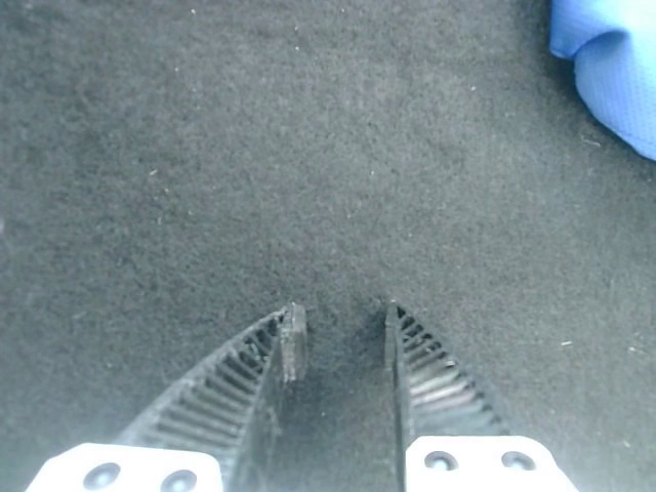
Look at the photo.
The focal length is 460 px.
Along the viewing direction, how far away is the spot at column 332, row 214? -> 13.6 centimetres
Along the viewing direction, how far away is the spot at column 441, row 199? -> 13.8 centimetres
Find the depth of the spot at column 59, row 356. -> 12.6 centimetres
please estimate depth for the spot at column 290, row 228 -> 13.4 centimetres
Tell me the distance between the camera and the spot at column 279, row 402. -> 11.2 centimetres
